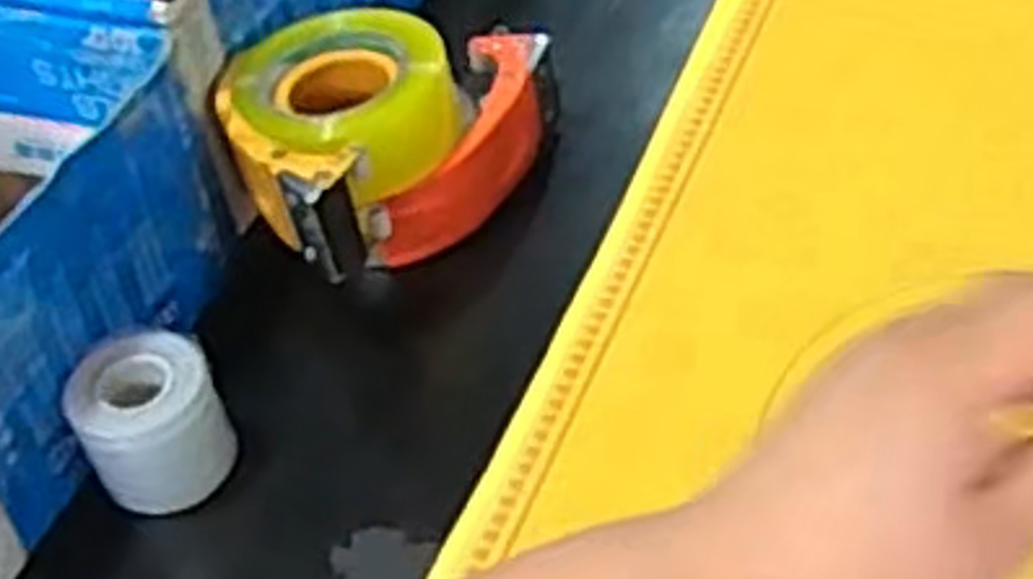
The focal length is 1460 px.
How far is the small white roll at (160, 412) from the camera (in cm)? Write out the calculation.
Edges: (112, 338), (196, 508)
Physical size: about 9.4 cm
Size in pixels = sqrt((196 - 112)^2 + (508 - 338)^2) = 190 px
Distance = focal length * physical size / size in pixels = 1460 * 9.4 / 190 = 72.2 cm
